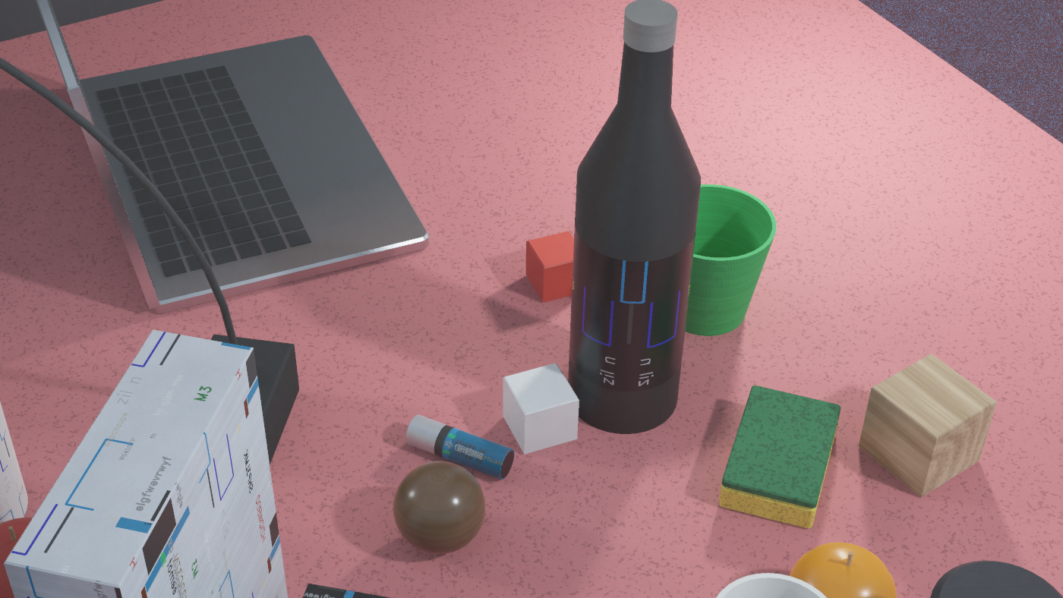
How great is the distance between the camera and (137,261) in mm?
1091

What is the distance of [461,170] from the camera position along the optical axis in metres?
1.269

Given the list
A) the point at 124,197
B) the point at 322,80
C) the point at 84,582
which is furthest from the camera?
the point at 322,80

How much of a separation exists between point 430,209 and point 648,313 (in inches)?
12.02

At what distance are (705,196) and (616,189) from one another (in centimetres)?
21.7

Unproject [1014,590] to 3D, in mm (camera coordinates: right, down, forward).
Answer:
(252, 152, 812)

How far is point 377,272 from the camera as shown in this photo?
1170 mm

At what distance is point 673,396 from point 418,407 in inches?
6.80

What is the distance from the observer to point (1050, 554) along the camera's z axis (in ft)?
3.192

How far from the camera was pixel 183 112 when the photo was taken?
130.2 cm

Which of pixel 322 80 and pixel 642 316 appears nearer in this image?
pixel 642 316

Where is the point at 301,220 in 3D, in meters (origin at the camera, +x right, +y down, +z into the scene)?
(-0.176, -0.060, 1.196)

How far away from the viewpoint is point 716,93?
53.54 inches

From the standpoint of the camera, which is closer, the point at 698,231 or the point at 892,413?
the point at 892,413

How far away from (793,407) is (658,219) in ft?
0.607

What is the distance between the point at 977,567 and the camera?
32.41 inches

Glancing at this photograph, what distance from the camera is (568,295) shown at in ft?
3.773
